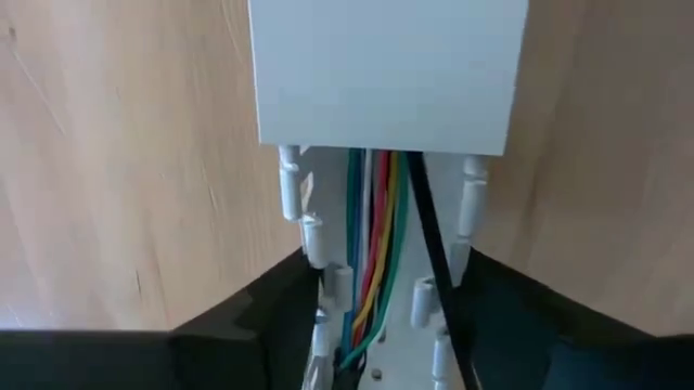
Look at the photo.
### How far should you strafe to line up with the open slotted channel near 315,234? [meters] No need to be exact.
0.02 meters to the left

